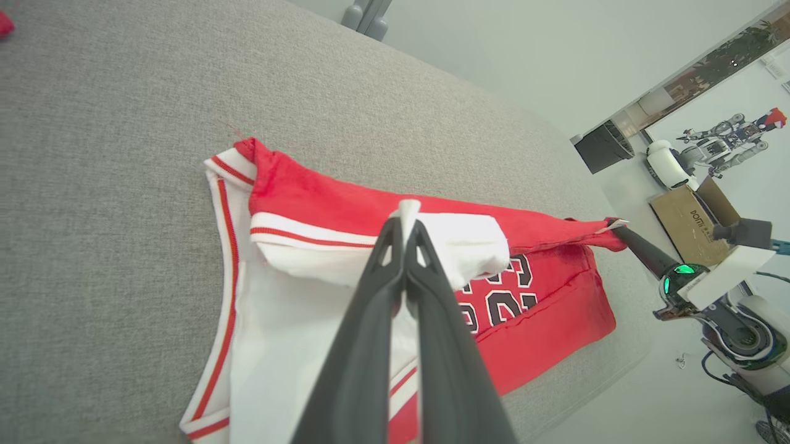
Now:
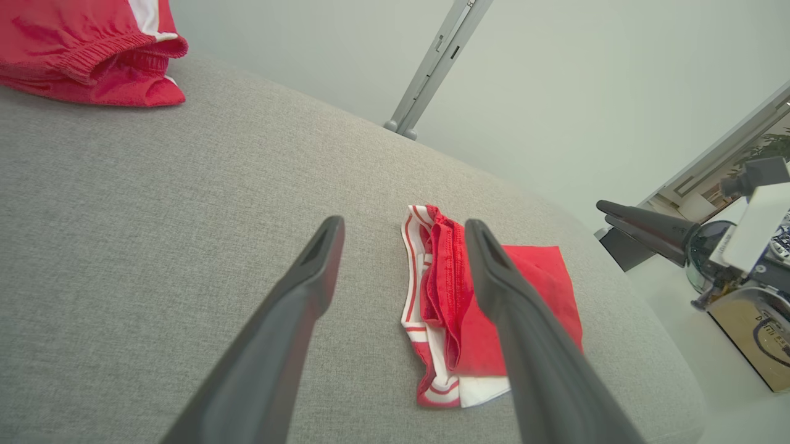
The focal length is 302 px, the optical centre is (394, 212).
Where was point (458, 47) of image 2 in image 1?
out of view
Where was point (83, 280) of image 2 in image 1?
out of view
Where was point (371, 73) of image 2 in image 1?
out of view
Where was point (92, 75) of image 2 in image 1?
out of view
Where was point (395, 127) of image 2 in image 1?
[359, 15]
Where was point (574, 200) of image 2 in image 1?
[555, 106]
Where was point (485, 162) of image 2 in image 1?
[467, 62]
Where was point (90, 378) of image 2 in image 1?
out of view
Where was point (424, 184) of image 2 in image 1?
[413, 126]
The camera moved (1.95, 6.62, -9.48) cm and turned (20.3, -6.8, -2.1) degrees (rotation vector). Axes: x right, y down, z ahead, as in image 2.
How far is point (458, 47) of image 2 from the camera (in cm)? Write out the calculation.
Same point in image 1: out of view, so can't triangulate
Depth by eye ≈ 78.3 cm
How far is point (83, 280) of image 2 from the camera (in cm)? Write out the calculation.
Same point in image 1: out of view, so can't triangulate
Depth by eye ≈ 17.5 cm
